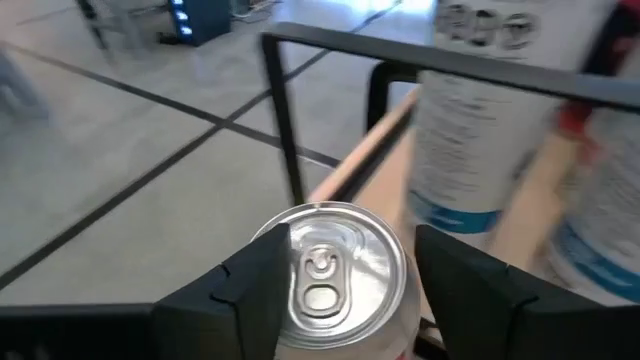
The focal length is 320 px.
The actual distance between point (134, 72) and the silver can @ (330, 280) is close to 282.9 centimetres.
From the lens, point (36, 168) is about 158.1 centimetres away.
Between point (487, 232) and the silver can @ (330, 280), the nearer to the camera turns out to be the silver can @ (330, 280).
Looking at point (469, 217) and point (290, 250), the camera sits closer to point (290, 250).
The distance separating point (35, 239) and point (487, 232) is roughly 161.6 centimetres.
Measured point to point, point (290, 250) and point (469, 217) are 10.3 centimetres apart.
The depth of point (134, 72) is 239.5 centimetres.
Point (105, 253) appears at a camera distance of 118.2 centimetres.
